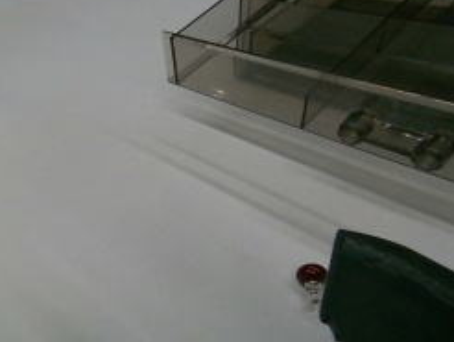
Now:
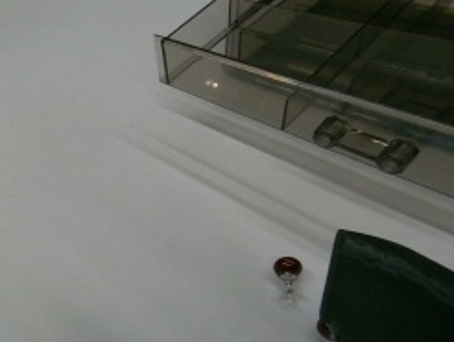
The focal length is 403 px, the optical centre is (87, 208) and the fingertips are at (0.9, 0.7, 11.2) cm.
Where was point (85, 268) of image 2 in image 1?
[86, 276]
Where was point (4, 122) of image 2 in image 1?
[7, 127]
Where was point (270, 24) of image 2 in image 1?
[285, 23]
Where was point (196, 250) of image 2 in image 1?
[209, 257]
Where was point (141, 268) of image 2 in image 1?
[146, 277]
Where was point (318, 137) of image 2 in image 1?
[343, 132]
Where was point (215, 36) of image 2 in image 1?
[225, 35]
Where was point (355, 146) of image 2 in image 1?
[386, 141]
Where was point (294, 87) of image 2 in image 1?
[316, 79]
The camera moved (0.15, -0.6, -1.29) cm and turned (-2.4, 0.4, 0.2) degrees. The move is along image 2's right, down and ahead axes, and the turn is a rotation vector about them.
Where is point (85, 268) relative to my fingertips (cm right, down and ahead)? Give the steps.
Match in image 1: (86, 276)
Lens distortion: small
Without the rotation = (86, 276) rotated by (2.4, -0.4, -0.2) degrees = (83, 259)
Disparity in y = 259 − 268 = -9 px, too small to triangulate
Depth ≈ 20.5 cm
Right of the camera = (x − centre x) × depth ÷ focal length = (85 − 87) × 20.5 ÷ 403 = -0.1 cm
Down from the camera = (y − centre y) × depth ÷ focal length = (268 − 208) × 20.5 ÷ 403 = 3.1 cm
From the fingertips = (right, down, depth) − fingertips = (-0.1, 3.1, 20.5) − (0.9, 0.7, 11.2) = (-1.0, 2.4, 9.3) cm
Between the fingers? no
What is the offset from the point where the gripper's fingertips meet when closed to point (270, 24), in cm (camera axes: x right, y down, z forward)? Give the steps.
Match in image 1: (285, 23)
Lens distortion: small
Without the rotation = (285, 23) rotated by (2.4, -0.4, -0.2) degrees = (285, 2)
Disparity in y = 2 − 24 = -22 px
Pixels from centre = 2 − 208 = -206 px
Depth = (focal length × move down − pixels from centre × move ahead) ÷ disparity = (403 × (-0.6) − (-206) × (-1.29)) ÷ (-22) = (-241.8 − 265.74) ÷ (-22) = -507.54 ÷ (-22) = 23.1 cm
Right of the camera = (x − centre x) × depth ÷ focal length = (270 − 87) × 23.1 ÷ 403 = 10.5 cm
Down from the camera = (y − centre y) × depth ÷ focal length = (24 − 208) × 23.1 ÷ 403 = -10.5 cm
From the fingertips = (right, down, depth) − fingertips = (10.5, -10.5, 23.1) − (0.9, 0.7, 11.2) = (9.6, -11.2, 11.9) cm
Between the fingers? no
